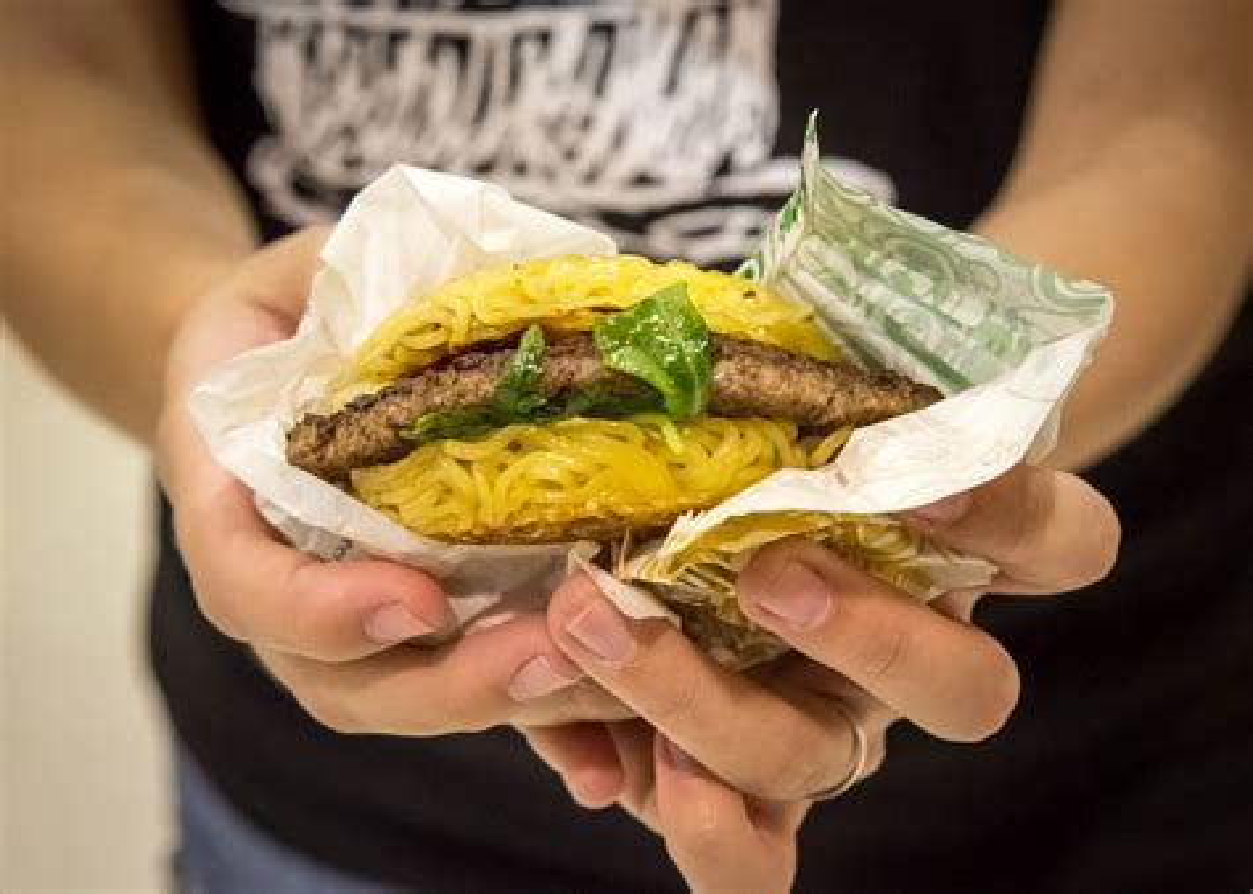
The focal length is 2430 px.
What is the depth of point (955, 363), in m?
0.475
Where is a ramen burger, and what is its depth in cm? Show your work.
Location: (588, 403)
Edge pixels: (292, 429), (937, 392)
Span in the image = sqrt((937 - 292)**2 + (429 - 392)**2) = 646 px
Real span ~ 12.3 cm
Distance = focal length * real span / span in the image = 2430 * 12.3 / 646 = 46.3 cm
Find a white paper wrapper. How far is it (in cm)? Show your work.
Location: (802, 260)
Edge pixels: (191, 403), (1071, 379)
Span in the image = sqrt((1071 - 191)**2 + (403 - 379)**2) = 880 px
Real span ~ 17.3 cm
Distance = focal length * real span / span in the image = 2430 * 17.3 / 880 = 47.8 cm
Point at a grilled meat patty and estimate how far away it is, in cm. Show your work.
Location: (585, 371)
Edge pixels: (289, 435), (929, 387)
Span in the image = sqrt((929 - 289)**2 + (435 - 387)**2) = 642 px
Real span ~ 12.2 cm
Distance = focal length * real span / span in the image = 2430 * 12.2 / 642 = 46.2 cm
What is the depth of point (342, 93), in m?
0.638
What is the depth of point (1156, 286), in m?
0.564
